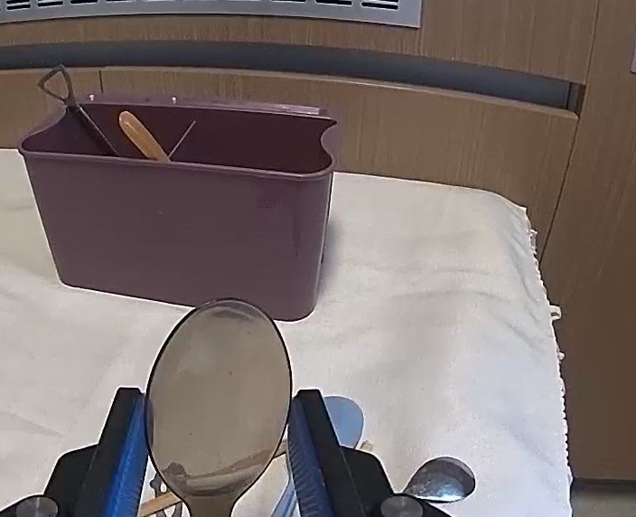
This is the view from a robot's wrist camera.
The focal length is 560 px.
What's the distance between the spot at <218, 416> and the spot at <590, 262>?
approximately 49.3cm

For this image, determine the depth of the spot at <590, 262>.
approximately 51.5cm

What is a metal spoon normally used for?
Eating, stirring or serving food

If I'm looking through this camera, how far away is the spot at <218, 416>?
approximately 12.5cm

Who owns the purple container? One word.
Unknown

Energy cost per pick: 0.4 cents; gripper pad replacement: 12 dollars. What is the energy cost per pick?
The energy cost per pick is 0.4 cents.

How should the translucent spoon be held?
Grip it gently but firmly so it doesn't slip or crack.

